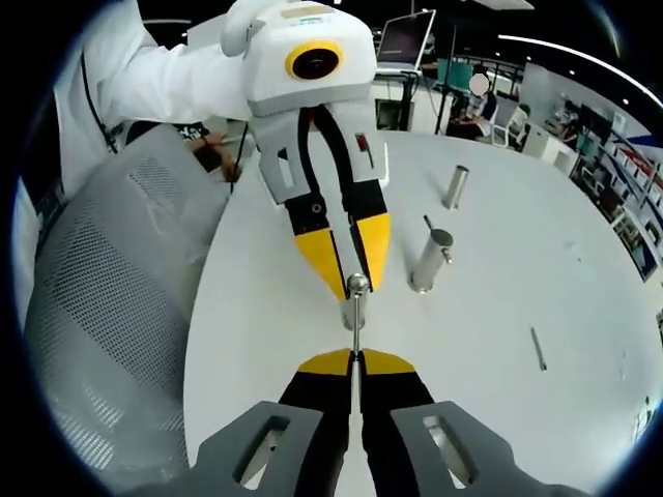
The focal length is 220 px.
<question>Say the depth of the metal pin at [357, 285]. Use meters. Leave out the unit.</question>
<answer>0.130</answer>
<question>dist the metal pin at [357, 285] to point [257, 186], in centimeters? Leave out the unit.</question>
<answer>26.9</answer>
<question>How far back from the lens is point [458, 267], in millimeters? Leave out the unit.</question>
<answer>219</answer>
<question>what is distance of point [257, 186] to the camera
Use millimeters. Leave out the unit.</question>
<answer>319</answer>
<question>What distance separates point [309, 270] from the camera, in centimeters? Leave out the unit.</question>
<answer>21.5</answer>
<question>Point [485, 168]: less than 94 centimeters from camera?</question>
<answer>yes</answer>
